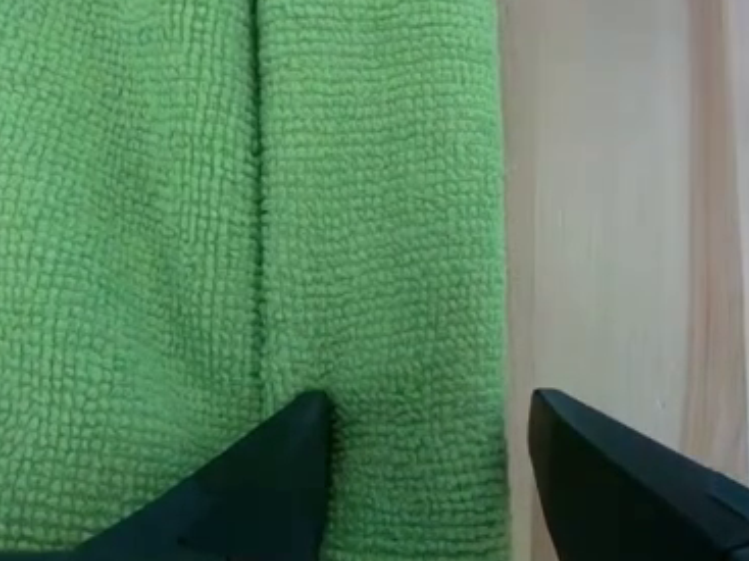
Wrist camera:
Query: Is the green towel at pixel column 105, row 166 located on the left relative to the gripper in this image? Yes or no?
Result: Yes.
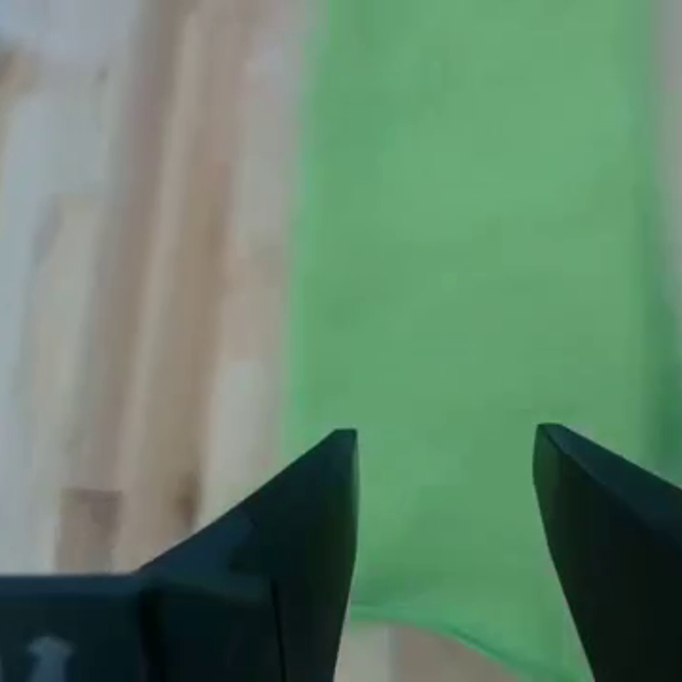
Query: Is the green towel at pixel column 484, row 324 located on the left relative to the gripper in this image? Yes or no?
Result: No.
